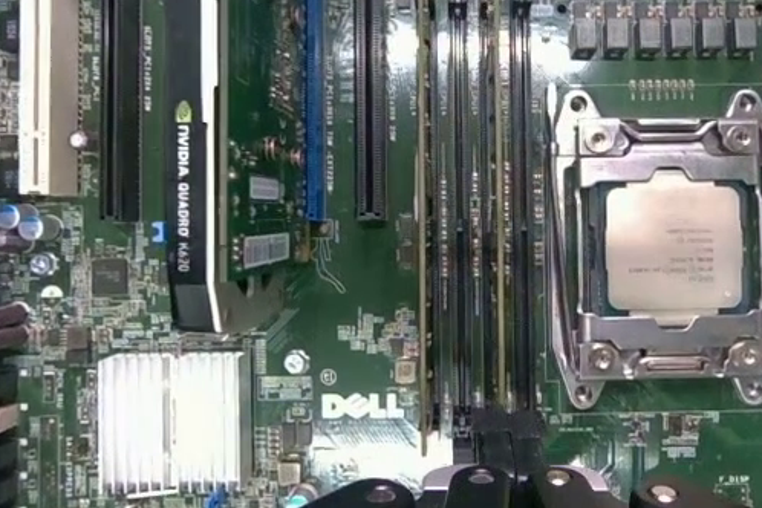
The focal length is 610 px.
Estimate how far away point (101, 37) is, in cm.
19.4
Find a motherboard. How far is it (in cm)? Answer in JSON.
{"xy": [390, 133], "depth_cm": 19.9}
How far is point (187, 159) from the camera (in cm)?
12.9
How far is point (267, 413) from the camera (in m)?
0.196
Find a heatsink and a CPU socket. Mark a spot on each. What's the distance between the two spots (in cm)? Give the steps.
Heatsink: pixel (173, 413), depth ≈ 18.7 cm
CPU socket: pixel (670, 283), depth ≈ 19.1 cm
Offset in the image plane ≈ 16.1 cm
Depth offset = 19.1 − 18.7 = 0.4 cm
Distance = √(offset in the image plane² + depth offset²) = √(16.1² + 0.4²) = 16.1 cm
